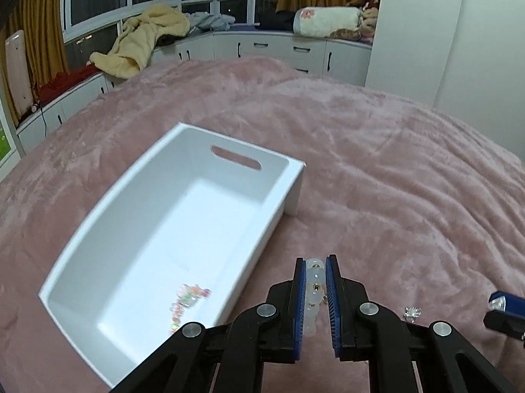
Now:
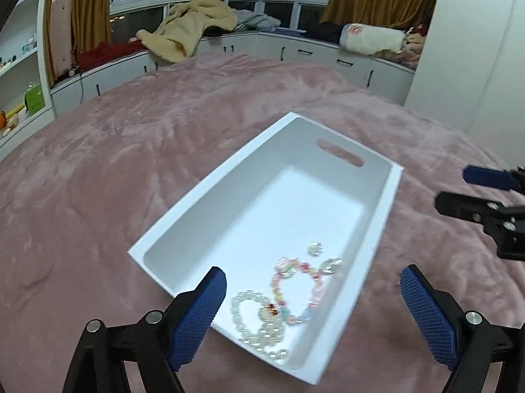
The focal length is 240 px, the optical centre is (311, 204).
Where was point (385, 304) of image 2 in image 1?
hidden
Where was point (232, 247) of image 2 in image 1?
[138, 277]
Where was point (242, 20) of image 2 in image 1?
[194, 23]
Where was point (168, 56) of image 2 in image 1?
[122, 74]
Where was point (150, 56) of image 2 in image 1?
[105, 77]
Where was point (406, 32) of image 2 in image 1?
[362, 8]
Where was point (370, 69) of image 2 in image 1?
[328, 51]
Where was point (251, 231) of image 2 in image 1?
[155, 258]
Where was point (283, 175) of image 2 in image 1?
[192, 190]
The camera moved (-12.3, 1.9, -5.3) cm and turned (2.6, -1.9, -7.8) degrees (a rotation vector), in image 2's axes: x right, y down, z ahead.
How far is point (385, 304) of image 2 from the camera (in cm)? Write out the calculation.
Same point in image 1: hidden, so can't triangulate
Estimated depth ~ 27.6 cm
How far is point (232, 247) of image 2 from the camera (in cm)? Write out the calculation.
Same point in image 1: (138, 277)
Lens distortion: too large to triangulate
Estimated depth ~ 29.5 cm
